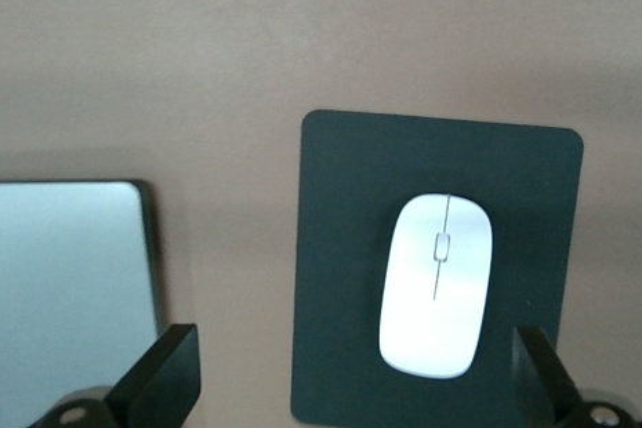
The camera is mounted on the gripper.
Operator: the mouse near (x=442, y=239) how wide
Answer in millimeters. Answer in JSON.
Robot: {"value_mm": 58}
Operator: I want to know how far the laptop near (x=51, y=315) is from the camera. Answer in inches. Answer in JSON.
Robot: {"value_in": 13.5}
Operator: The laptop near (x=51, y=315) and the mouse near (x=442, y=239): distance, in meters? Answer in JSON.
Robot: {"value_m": 0.257}
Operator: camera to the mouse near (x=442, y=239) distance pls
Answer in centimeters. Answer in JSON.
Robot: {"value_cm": 29.9}
